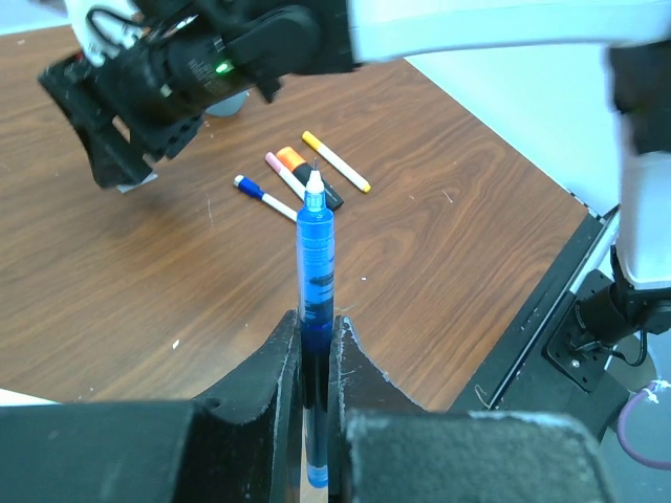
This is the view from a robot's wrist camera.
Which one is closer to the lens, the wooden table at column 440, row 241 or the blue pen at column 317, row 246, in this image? blue pen
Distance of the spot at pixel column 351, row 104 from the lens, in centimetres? 66
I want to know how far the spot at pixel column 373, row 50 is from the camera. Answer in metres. 0.25
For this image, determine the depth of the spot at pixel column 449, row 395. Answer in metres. 0.43
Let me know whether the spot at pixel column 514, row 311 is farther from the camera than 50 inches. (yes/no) no
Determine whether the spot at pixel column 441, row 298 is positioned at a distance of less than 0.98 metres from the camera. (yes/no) yes
